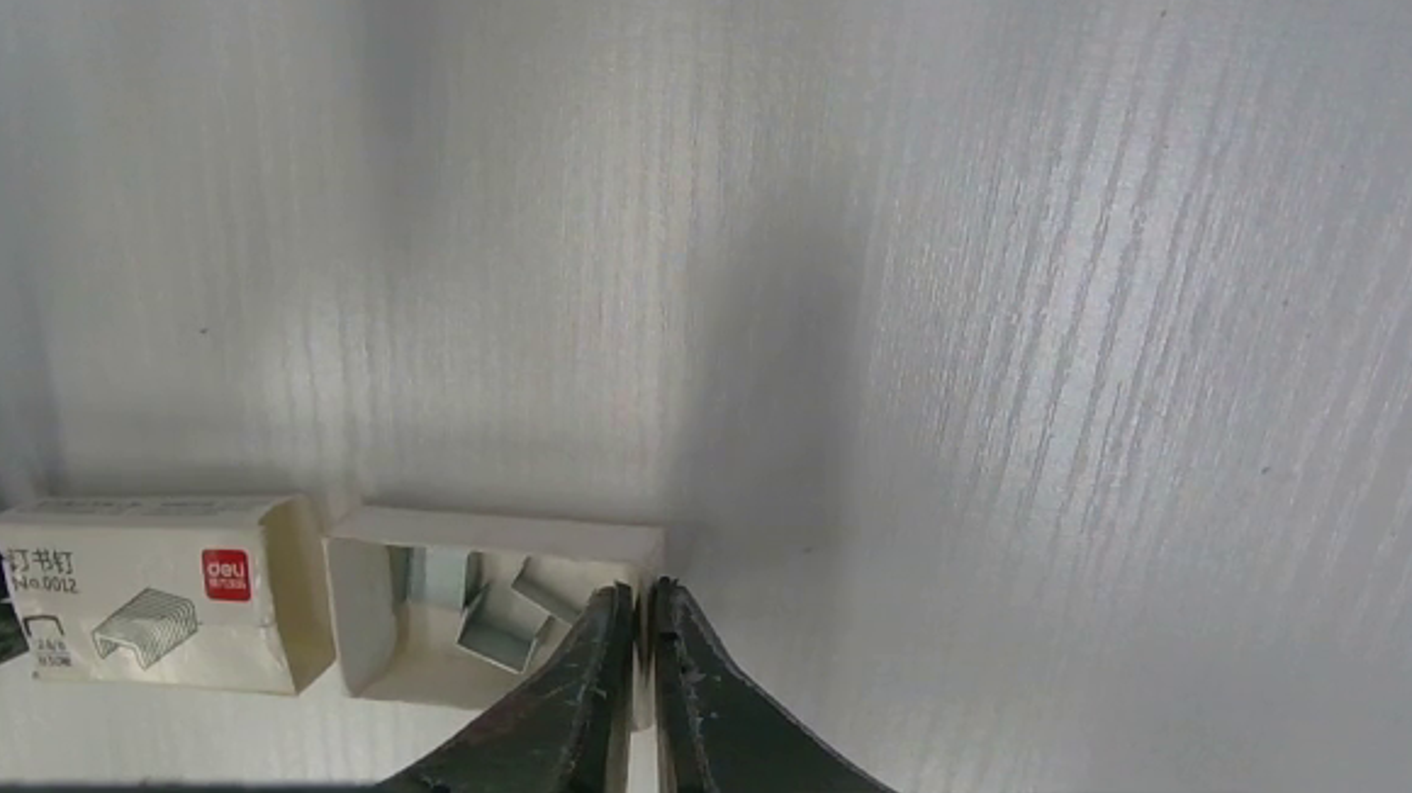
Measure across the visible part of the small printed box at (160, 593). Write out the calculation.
Physical size ≈ 3.1 cm
Opposite edges: (160, 499), (160, 682)
Size in pixels = 682 - 499 = 183 px
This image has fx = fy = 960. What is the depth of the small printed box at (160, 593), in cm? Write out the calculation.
Distance from the camera = focal length * physical size / size in pixels = 960 * 3.1 / 183 = 16.3 cm
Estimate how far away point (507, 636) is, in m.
0.16
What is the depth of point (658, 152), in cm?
13.2
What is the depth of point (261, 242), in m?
0.15
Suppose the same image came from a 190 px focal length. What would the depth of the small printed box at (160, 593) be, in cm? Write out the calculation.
Distance from the camera = focal length * physical size / size in pixels = 190 * 3.1 / 183 = 3.2 cm
